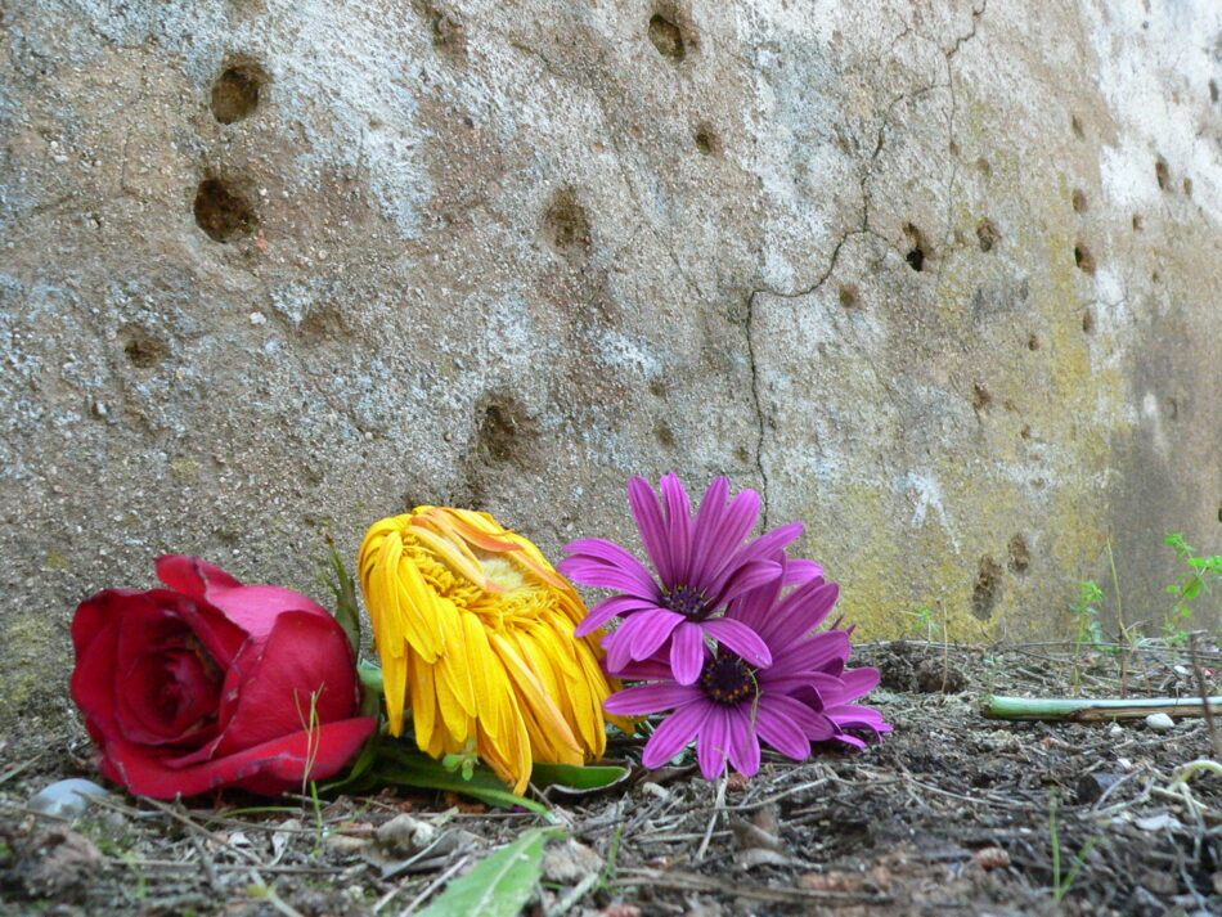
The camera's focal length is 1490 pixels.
| the purple daisy flower at (x=758, y=690) distance from lens | 384 mm |
| the rose petal at (x=243, y=763) distance from viewpoint | 338 mm |
| the small pebble at (x=66, y=798) distance to camera | 337 mm |
| relative depth the spot at (x=207, y=112) wrt the yellow gerbera flower at (x=481, y=643) | 83 mm |
| estimated depth of the green leaf at (x=446, y=780) | 362 mm |
| Euclidean distance the spot at (x=800, y=724) to the rose petal at (x=243, y=763) | 139 mm |
